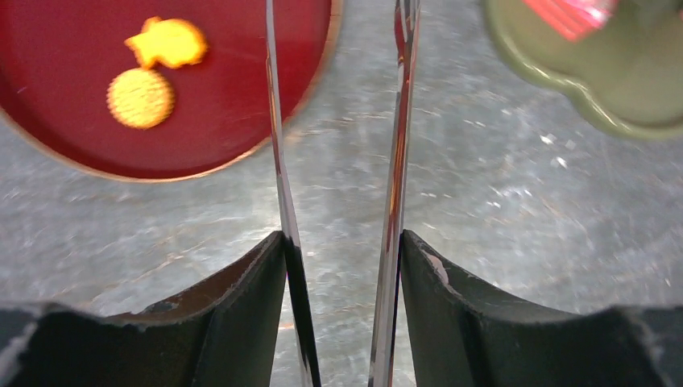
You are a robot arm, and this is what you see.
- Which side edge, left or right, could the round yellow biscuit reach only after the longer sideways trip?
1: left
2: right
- 2: right
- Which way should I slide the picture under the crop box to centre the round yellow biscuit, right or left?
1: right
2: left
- 1: right
